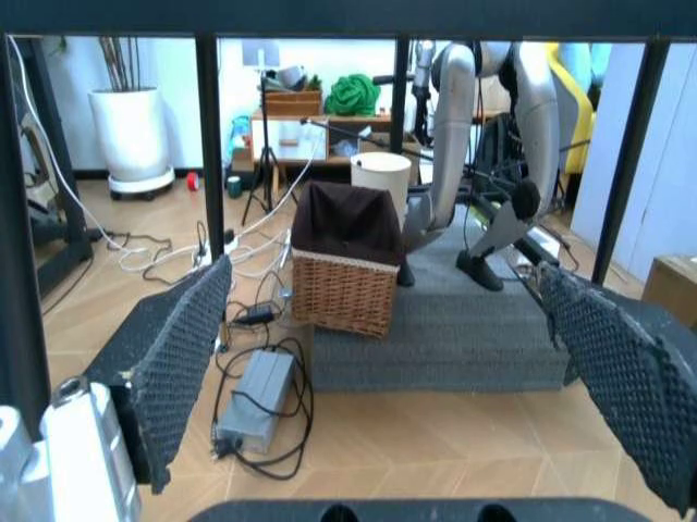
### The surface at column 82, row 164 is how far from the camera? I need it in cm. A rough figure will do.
Somewhere near 245 cm.

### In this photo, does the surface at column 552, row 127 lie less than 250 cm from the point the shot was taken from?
Yep.

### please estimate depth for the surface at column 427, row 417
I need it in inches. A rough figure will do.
About 38 in from the camera.

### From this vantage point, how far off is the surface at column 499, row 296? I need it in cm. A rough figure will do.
That's 121 cm.

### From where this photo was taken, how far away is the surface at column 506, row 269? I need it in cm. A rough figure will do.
It's about 135 cm away.

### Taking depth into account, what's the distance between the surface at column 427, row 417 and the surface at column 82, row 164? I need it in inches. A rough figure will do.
The distance is about 106 in.

